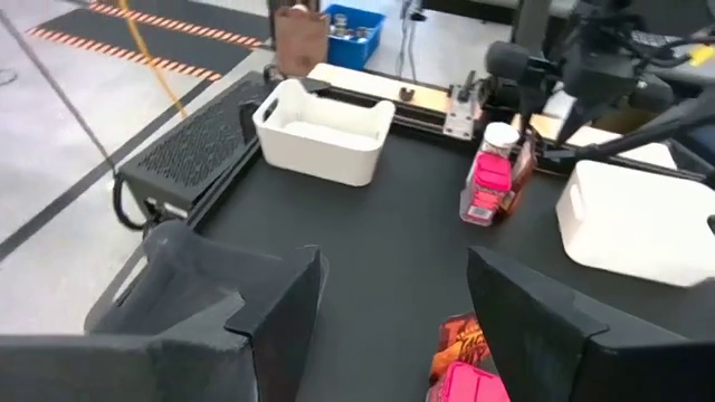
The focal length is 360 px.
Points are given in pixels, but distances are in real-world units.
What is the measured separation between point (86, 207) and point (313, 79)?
1400 millimetres

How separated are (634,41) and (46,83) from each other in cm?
288.7

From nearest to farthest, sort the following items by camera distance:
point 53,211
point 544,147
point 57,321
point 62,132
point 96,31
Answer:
1. point 544,147
2. point 57,321
3. point 53,211
4. point 62,132
5. point 96,31

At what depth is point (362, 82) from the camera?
779 millimetres

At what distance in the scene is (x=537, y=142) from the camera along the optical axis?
65.0 centimetres

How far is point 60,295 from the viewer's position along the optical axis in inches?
50.39

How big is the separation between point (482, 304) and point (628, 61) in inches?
14.11

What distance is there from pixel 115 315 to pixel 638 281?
63.5cm

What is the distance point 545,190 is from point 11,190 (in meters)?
2.106

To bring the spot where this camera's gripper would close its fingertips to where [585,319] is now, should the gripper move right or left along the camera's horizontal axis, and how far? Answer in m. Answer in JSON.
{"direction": "right", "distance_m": 0.029}

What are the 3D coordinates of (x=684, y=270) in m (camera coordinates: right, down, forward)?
(0.428, 0.087, 0.473)

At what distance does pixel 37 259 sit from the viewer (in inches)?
53.97

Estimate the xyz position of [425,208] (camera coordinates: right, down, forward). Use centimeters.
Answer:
(9.9, 0.5, 55.5)

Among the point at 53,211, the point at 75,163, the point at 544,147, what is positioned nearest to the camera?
the point at 544,147

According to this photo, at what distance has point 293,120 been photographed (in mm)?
652

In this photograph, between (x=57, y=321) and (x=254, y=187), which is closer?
(x=254, y=187)

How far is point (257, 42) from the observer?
2757mm

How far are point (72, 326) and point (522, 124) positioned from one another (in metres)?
1.490

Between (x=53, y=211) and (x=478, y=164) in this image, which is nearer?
(x=478, y=164)

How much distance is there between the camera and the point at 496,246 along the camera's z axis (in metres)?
0.518

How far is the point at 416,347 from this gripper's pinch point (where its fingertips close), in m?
0.336

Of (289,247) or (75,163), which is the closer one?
(289,247)

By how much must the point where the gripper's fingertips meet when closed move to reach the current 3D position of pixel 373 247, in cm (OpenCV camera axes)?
(0.8, 3.9, 38.8)

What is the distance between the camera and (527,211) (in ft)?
1.862

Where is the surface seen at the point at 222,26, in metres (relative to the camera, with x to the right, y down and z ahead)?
(-1.113, -1.445, 2.907)

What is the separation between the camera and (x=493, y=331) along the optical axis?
9.0 cm

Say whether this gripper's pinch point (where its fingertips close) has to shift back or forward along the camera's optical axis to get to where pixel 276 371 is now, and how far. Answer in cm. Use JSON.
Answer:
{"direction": "back", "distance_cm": 3.9}
